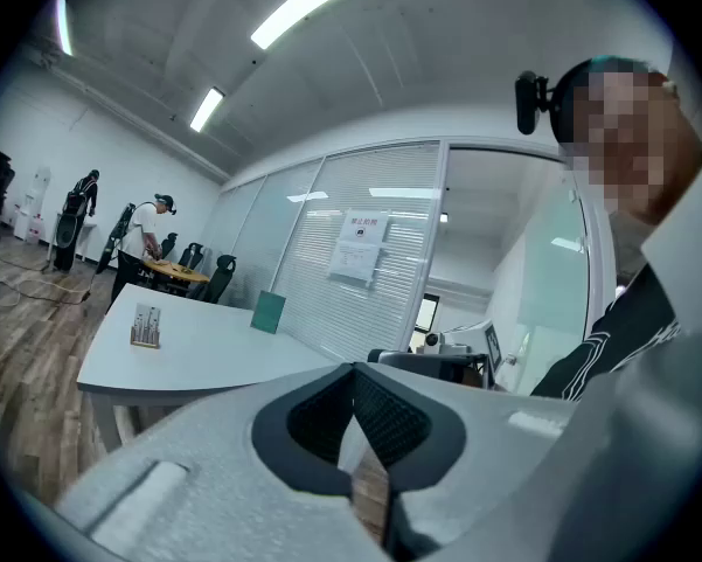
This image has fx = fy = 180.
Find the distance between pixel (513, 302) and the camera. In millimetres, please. 1771
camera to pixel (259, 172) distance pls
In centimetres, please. 241.8
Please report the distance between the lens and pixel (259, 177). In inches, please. 91.7
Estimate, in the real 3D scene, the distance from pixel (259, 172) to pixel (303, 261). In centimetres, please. 221.6
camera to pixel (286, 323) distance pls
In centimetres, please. 128.8
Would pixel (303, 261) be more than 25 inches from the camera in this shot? Yes.
